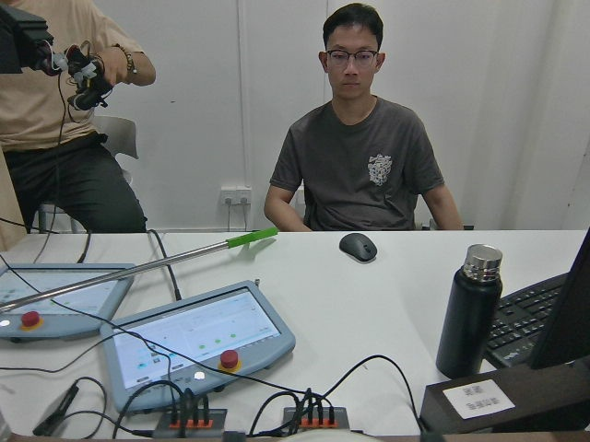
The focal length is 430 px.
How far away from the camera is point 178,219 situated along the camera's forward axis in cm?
246.9

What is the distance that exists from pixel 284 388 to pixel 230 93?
70.18 inches

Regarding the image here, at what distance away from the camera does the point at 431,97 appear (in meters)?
2.219

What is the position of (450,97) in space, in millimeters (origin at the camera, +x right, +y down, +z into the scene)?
(803, -638, 2220)

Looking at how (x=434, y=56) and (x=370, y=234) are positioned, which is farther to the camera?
(x=434, y=56)

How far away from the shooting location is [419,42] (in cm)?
210.5

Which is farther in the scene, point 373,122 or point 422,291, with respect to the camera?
point 373,122

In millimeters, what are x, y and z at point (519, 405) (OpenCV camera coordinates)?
(299, 250, 570)

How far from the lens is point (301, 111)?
221.8 centimetres

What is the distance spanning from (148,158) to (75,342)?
168.2 centimetres

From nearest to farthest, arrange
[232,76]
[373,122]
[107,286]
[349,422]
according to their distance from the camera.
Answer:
[349,422] → [107,286] → [373,122] → [232,76]

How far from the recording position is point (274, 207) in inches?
55.63

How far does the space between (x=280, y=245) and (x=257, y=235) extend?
0.081 m

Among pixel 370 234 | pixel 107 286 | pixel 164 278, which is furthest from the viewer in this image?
pixel 370 234

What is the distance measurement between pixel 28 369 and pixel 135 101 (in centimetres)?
173.1

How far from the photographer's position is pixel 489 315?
632 millimetres

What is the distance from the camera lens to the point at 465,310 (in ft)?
2.088

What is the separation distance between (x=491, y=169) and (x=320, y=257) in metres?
1.420

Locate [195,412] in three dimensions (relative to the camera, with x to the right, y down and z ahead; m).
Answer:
(-0.136, 0.262, 0.580)

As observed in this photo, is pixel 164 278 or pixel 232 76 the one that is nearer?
pixel 164 278

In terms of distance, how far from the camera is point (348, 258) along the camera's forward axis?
102.9cm

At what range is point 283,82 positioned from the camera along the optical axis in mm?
2147

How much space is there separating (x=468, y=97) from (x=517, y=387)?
1.934 m
